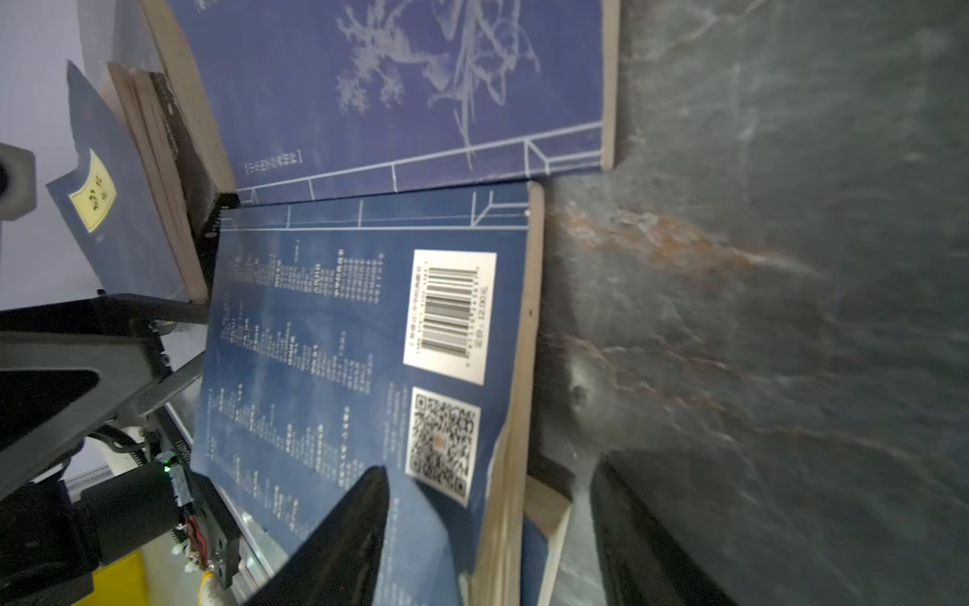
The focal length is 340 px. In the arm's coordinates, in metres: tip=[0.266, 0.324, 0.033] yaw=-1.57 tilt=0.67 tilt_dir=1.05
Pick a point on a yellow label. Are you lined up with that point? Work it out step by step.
Yellow label: at (92, 198)
Spot straight below the gripper: (485, 486)
Offset right in the image ≈ -0.364 m
Offset up in the image ≈ 0.090 m
Image right, in the arm's axes = (cos(yaw), sin(yaw)) = (cos(-1.57), sin(-1.57)) = (0.001, -1.000)
Image up, in the arm's axes = (-sin(yaw), cos(yaw)) = (1.000, 0.001)
Move = offset right × image right + offset up × image up = -0.364 × (0.001, -1.000) + 0.090 × (1.000, 0.001) = (0.090, 0.364) m
New position = tip + move = (0.266, 0.324) + (0.090, 0.364) = (0.356, 0.688) m
Distance to move = √(0.090² + 0.364²) = 0.375 m
Lined up (within 0.02 m)? 0.375 ≥ 0.02, so no
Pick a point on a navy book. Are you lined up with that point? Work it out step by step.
Navy book: at (375, 316)
Spot straight below the gripper: (485, 486)
Offset right in the image ≈ -0.045 m
Offset up in the image ≈ 0.039 m
Image right, in the arm's axes = (cos(yaw), sin(yaw)) = (cos(-1.57), sin(-1.57)) = (0.001, -1.000)
Image up, in the arm's axes = (-sin(yaw), cos(yaw)) = (1.000, 0.001)
Move = offset right × image right + offset up × image up = -0.045 × (0.001, -1.000) + 0.039 × (1.000, 0.001) = (0.039, 0.045) m
New position = tip + move = (0.266, 0.324) + (0.039, 0.045) = (0.305, 0.369) m
Distance to move = √(0.039² + 0.045²) = 0.060 m
Lined up (within 0.02 m)? 0.060 ≥ 0.02, so no
